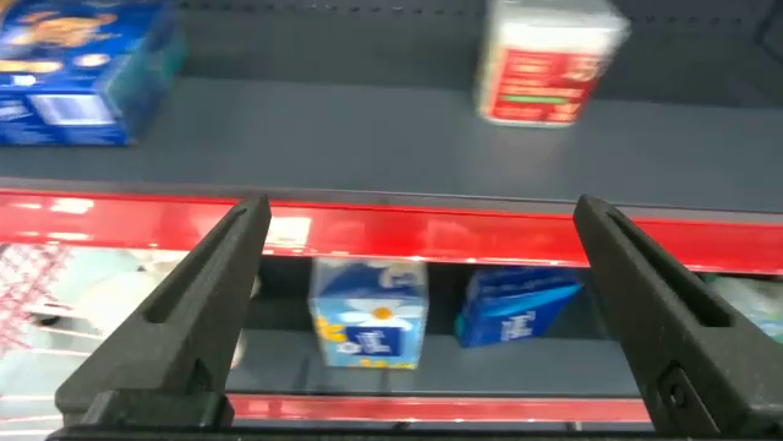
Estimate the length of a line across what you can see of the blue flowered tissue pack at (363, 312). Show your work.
Actual size ≈ 13.8 cm
Edges: (310, 311), (425, 315)
Apparent size = sqrt((425 - 310)^2 + (315 - 311)^2) = 115 px
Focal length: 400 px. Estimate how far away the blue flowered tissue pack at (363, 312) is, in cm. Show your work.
Depth = focal length * actual size / apparent size = 400 * 13.8 / 115 = 48.0 cm
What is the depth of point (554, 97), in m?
0.31
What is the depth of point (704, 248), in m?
0.28
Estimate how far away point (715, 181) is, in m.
0.30
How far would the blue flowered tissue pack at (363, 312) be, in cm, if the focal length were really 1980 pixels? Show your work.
Depth = focal length * actual size / apparent size = 1980 * 13.8 / 115 = 237.6 cm
